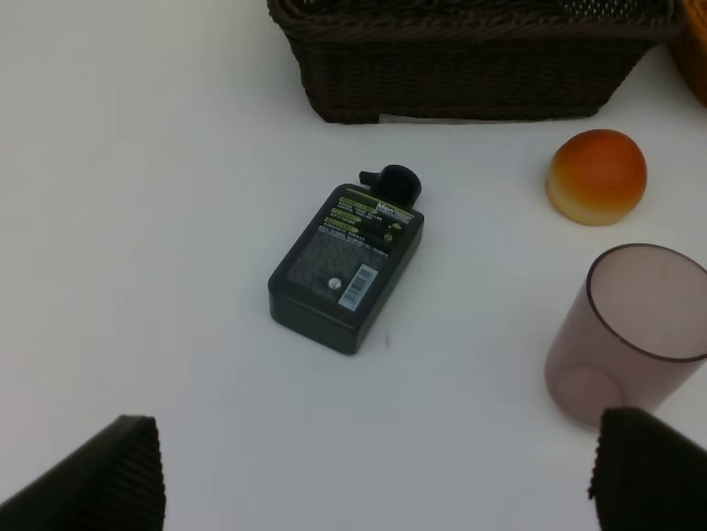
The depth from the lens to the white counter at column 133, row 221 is 460 mm.
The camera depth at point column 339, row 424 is 384 mm.
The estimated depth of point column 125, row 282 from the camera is 431 mm.
